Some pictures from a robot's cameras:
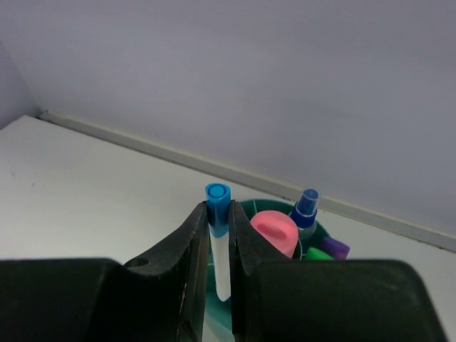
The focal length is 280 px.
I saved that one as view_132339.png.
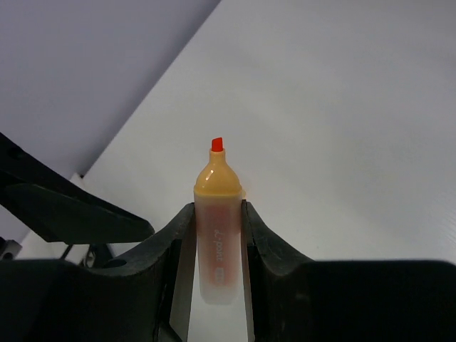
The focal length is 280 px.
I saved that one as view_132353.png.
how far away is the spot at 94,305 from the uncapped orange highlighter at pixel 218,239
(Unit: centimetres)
10.5 cm

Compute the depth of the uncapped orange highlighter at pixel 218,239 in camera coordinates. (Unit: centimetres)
14.6 cm

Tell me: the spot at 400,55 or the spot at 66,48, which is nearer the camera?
the spot at 400,55

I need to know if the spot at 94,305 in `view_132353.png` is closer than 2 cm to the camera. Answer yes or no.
no

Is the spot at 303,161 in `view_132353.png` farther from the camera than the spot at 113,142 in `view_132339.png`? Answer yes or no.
no

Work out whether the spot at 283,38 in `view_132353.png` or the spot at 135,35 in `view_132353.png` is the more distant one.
the spot at 135,35 in `view_132353.png`

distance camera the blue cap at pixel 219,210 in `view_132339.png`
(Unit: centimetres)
13.7 cm

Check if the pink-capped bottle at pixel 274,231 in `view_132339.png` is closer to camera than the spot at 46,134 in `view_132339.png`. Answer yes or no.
yes

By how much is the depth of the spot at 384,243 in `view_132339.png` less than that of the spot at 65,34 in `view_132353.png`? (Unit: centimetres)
6.3 cm

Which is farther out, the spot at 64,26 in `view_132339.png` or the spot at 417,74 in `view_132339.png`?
the spot at 64,26 in `view_132339.png`

